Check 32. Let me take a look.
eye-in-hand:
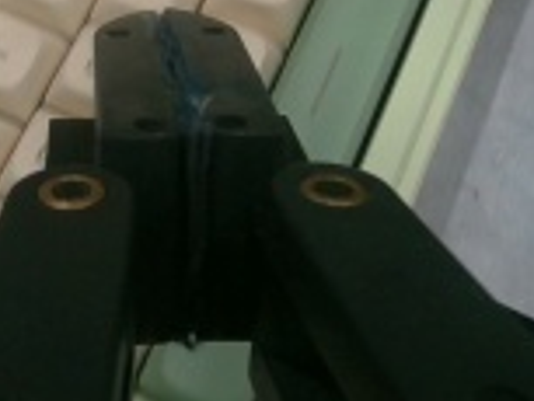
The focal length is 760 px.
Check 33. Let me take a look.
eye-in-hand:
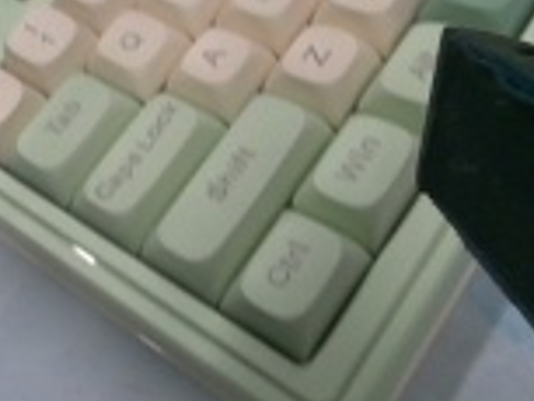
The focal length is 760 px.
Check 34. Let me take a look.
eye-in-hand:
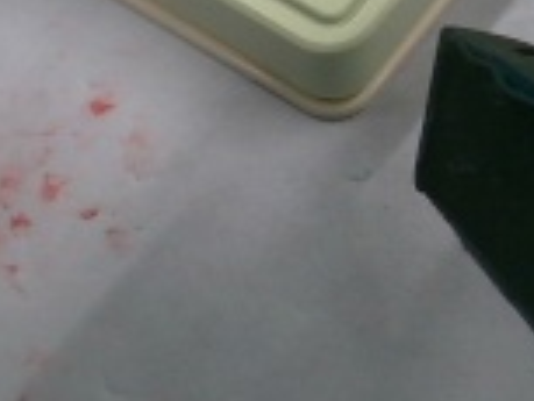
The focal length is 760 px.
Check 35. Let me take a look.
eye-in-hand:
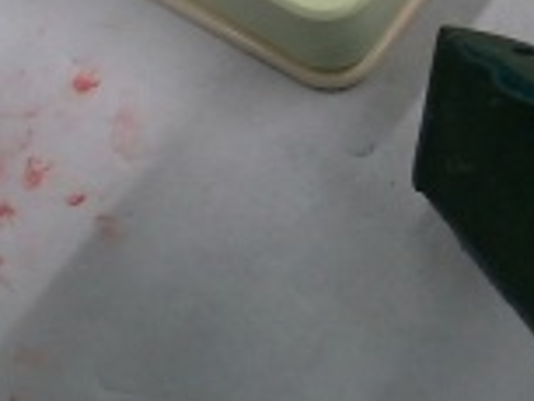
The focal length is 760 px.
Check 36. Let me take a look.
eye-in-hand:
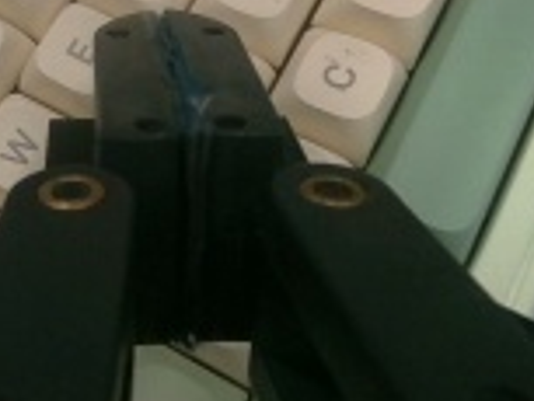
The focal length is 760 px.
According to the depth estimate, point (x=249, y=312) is 3.6 inches from the camera.
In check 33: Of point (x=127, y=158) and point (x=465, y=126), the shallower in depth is point (x=465, y=126).
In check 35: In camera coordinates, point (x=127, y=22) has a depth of 5.1 inches.
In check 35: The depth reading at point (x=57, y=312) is 4.6 inches.
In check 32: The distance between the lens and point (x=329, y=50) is 5.3 inches.
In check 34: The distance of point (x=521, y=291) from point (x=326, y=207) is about 1.5 inches.
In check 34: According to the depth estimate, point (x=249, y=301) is 4.8 inches from the camera.
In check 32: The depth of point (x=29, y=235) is 2.7 inches.
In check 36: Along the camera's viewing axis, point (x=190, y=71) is 3.7 inches out.
